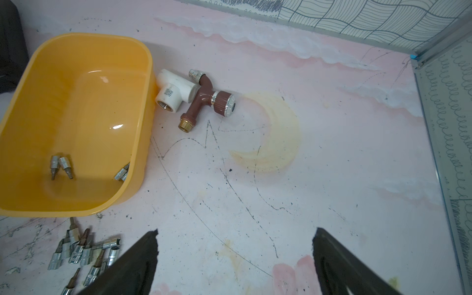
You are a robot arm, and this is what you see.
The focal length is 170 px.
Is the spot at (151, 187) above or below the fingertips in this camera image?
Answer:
above
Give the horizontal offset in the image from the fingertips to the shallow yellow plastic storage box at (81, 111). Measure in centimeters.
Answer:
26.1 to the left
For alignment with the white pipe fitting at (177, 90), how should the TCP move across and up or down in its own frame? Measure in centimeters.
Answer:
9.5 to the left / 3.9 up
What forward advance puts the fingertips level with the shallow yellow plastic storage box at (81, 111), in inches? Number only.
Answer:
8.2
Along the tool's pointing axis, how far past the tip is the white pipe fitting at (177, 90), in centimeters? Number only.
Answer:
22.0
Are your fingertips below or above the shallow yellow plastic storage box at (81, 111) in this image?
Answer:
below
